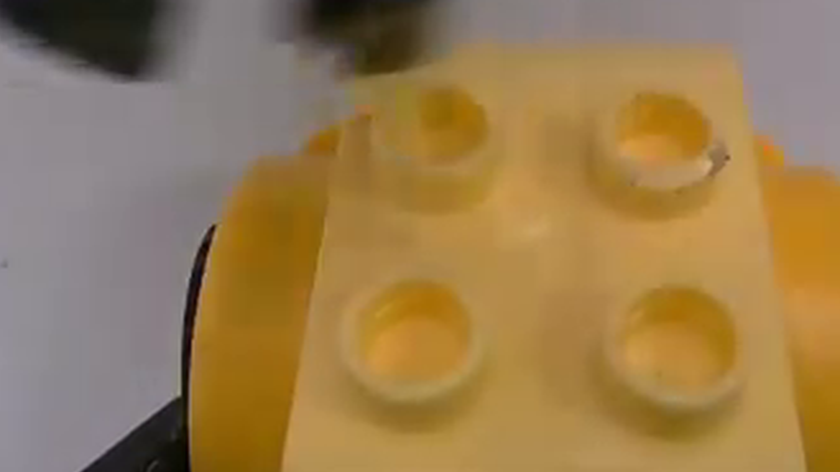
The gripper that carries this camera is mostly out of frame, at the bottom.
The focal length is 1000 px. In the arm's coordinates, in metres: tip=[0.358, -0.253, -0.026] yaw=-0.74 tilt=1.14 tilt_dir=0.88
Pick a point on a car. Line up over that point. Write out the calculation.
Car: at (550, 429)
Going straight down, the gripper lands at: (525, 455)
Offset right in the image: about 0.005 m
Offset up in the image: about -0.009 m (measured in the arm's xy plane; from this camera angle, the point appears above the landing spot)
Image right, in the arm's axes = (cos(yaw), sin(yaw)) = (cos(-0.74), sin(-0.74)) = (0.738, -0.674)
Image up, in the arm's axes = (-sin(yaw), cos(yaw)) = (0.674, 0.738)
Move = offset right * image right + offset up * image up = 0.005 * (0.738, -0.674) + (-0.009) * (0.674, 0.738) = (-0.002, -0.010) m
Goal = tip + move = (0.358, -0.253) + (-0.002, -0.010) = (0.356, -0.263) m
Length of the move = sqrt((-0.002)^2 + (-0.010)^2) = 0.010 m
Lined up before the move (within 0.02 m)? 0.010 < 0.02, so yes
